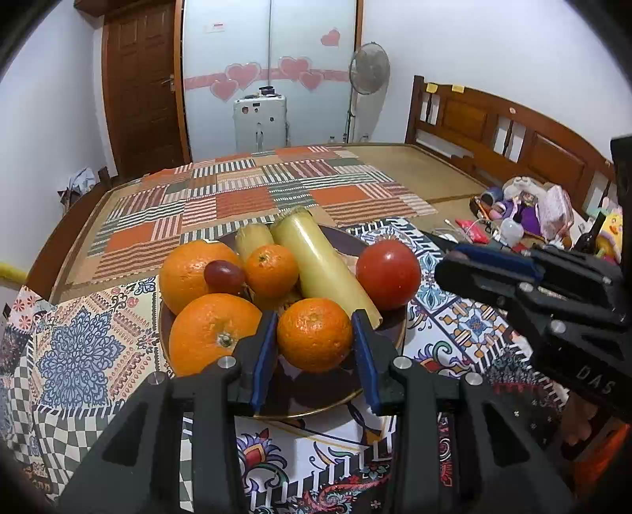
- closer to viewer the spot at pixel (301, 139) vs the spot at pixel (216, 119): the spot at pixel (216, 119)
- the spot at pixel (369, 197) depth: 2.6 feet
- shallower of the spot at pixel (487, 297) and the spot at pixel (242, 138): the spot at pixel (487, 297)
- the spot at pixel (297, 317) camera distance: 0.3 feet
- the spot at pixel (302, 57) distance from viewpoint: 5.0 feet
- spatial distance the spot at pixel (242, 138) to the spot at pixel (302, 57): 3.0 feet
- straight-line distance the spot at pixel (369, 197) to the spot at pixel (301, 139): 4.9 feet
